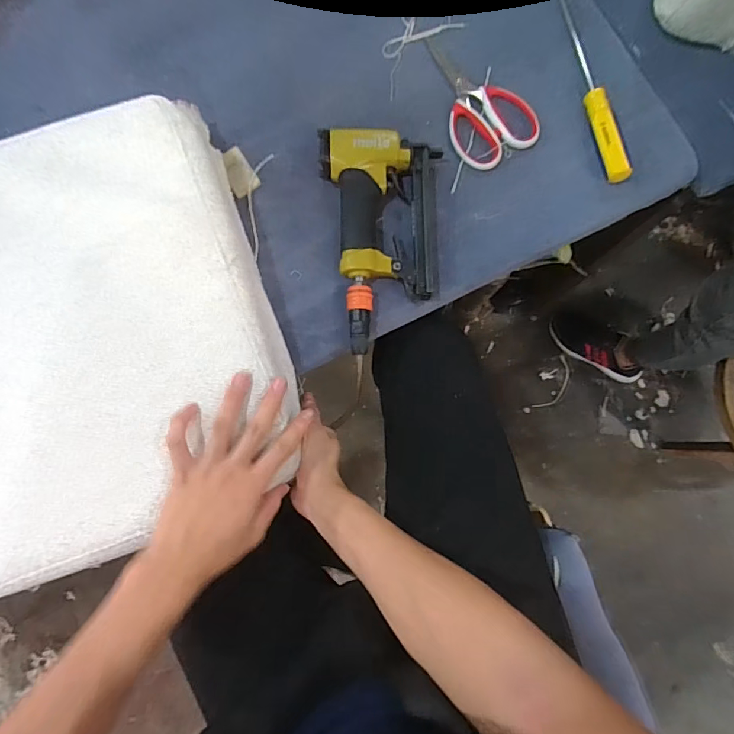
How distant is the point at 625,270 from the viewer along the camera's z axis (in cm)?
131.5

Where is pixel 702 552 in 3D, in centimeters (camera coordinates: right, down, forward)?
(89.6, 49.6, 120.4)

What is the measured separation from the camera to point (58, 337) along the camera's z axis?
0.438 m

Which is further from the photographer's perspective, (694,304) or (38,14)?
(694,304)

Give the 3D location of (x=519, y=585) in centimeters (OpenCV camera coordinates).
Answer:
(15.1, 21.6, 44.5)

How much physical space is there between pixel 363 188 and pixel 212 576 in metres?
0.426

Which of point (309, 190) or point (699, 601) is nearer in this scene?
point (309, 190)

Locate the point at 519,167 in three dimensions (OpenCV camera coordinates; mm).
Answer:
(182, -239, 539)

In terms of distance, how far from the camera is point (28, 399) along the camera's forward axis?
0.432 m

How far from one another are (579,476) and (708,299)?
2.226 feet

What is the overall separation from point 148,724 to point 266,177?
139.4 centimetres

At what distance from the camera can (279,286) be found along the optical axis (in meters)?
0.529

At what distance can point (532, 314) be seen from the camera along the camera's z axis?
130.1cm

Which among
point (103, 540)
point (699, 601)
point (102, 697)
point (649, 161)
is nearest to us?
point (102, 697)

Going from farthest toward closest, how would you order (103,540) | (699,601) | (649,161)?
(699,601)
(649,161)
(103,540)

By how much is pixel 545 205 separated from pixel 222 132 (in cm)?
40.8

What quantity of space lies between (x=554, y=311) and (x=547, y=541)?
2.900ft

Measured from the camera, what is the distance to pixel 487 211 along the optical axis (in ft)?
1.754

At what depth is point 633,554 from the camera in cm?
125.9

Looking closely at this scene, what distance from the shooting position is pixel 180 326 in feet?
1.442

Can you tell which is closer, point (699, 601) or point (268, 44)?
point (268, 44)

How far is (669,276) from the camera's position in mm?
1325

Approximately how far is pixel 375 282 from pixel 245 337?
0.554 feet
